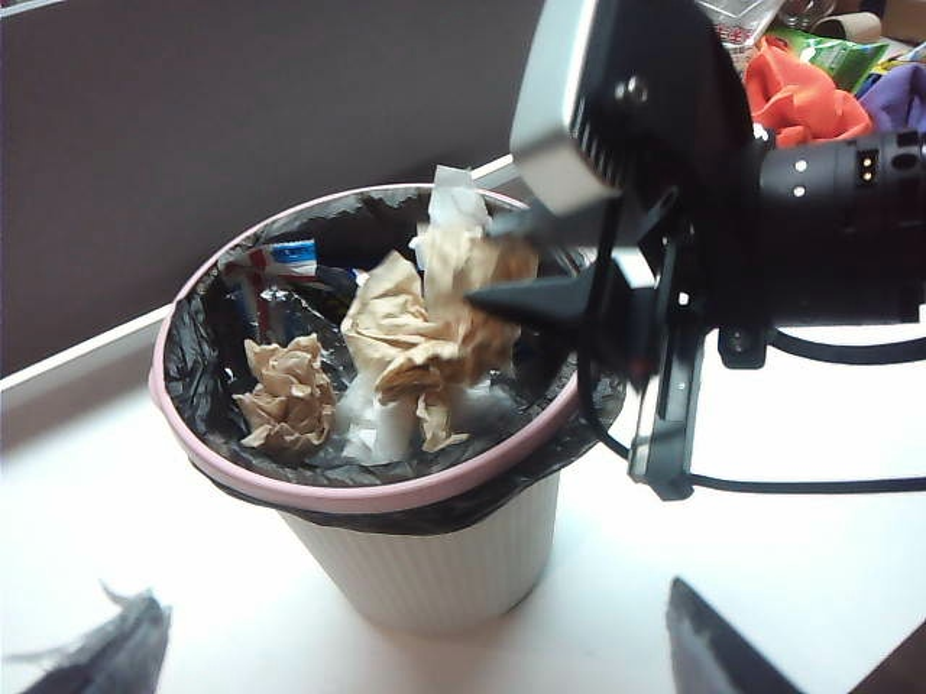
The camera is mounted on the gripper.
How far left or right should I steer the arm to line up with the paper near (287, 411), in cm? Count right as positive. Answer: -8.5
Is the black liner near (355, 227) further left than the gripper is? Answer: Yes.
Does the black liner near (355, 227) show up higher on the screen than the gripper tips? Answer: Yes.
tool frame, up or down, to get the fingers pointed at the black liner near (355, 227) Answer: down
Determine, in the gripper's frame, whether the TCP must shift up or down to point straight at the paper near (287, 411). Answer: down
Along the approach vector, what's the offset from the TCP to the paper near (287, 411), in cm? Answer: 20.3
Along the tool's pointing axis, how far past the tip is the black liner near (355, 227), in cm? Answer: 36.5
